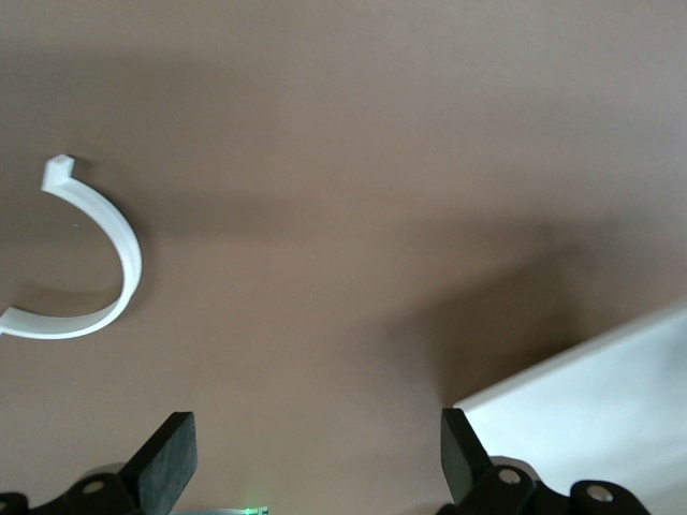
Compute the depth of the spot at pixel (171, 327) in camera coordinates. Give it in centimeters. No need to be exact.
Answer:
43 centimeters
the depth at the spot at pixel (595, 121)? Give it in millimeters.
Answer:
384 millimeters
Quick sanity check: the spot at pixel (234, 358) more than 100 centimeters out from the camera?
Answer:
no
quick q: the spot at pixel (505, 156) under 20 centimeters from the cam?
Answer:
no
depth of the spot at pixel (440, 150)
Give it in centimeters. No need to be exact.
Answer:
38 centimeters
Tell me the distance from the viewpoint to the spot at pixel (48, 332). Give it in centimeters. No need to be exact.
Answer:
39 centimeters
